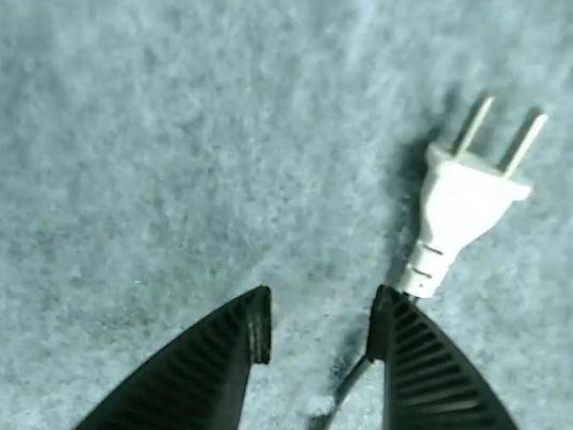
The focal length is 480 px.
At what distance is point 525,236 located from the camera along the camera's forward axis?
126 mm

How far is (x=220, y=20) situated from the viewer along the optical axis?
10.6 cm

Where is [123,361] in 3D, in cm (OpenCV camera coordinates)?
(-5.0, 4.5, 14.9)

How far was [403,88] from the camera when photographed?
0.111 metres

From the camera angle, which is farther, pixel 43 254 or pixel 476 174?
pixel 43 254

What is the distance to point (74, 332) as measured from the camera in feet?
0.476

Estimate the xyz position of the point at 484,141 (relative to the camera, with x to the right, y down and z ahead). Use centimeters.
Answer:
(4.8, -1.8, 11.5)

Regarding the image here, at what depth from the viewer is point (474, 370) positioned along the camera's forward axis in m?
0.093

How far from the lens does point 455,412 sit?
0.083 meters

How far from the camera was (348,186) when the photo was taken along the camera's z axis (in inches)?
4.81

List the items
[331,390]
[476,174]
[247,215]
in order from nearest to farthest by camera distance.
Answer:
1. [476,174]
2. [247,215]
3. [331,390]

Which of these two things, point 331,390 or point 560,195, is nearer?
point 560,195

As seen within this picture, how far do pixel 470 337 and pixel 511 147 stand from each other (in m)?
0.060

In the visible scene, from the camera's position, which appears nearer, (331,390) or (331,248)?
(331,248)

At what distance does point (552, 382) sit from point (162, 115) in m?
0.139

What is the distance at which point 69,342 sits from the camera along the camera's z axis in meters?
0.147

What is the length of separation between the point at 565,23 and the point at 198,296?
113 millimetres

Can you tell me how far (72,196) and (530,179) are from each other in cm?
11.7

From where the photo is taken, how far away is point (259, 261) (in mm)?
132

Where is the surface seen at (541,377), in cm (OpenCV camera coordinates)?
(7.9, 5.0, 14.6)

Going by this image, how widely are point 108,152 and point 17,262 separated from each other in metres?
0.044

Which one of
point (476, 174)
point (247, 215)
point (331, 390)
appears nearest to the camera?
point (476, 174)

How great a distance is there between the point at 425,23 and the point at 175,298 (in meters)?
0.097
